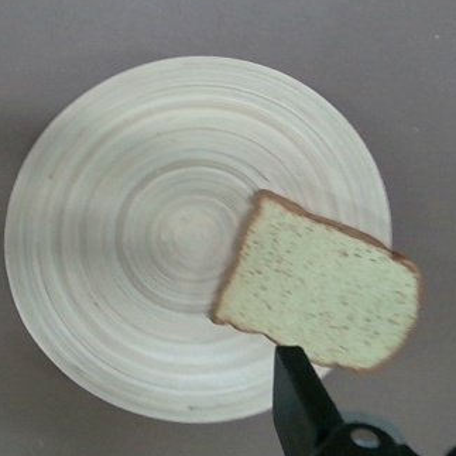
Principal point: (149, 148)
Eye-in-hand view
Question: Give the vector from the gripper fingertips to the bread slice in inches, in the camera frame with x right, y forward, z up.
Answer: [5.4, 10.2, -1.6]

